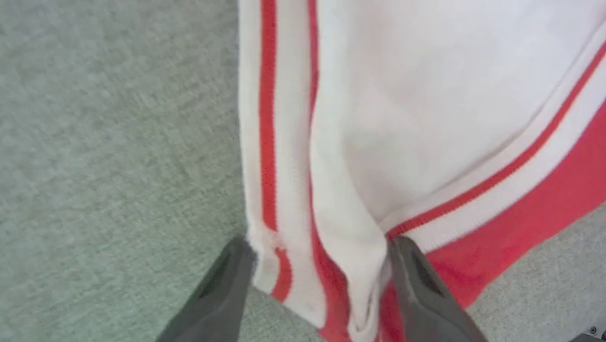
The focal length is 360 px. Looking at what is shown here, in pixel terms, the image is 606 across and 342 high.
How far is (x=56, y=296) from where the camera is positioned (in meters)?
0.093

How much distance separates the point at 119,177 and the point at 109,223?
0.012m

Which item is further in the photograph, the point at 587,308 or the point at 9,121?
the point at 587,308

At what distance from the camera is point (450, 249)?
0.355 ft

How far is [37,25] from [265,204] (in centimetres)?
6.7

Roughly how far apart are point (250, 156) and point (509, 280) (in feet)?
0.315

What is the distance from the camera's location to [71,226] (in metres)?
0.093

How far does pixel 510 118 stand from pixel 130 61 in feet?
0.356

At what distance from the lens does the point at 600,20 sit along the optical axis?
0.108 m

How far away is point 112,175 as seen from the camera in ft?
0.303

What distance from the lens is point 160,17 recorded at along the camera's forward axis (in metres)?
0.090

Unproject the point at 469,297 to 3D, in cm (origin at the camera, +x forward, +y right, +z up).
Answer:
(11.1, 5.5, -4.2)

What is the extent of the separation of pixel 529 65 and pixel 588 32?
0.025 meters

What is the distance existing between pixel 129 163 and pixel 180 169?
0.012 metres

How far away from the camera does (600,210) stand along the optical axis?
119 mm

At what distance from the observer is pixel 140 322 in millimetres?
95

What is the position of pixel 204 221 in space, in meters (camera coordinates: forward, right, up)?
(0.097, -0.026, -0.014)

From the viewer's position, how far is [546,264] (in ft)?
0.383

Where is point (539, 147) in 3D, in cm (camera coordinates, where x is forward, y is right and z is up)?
(11.0, 7.7, 0.8)
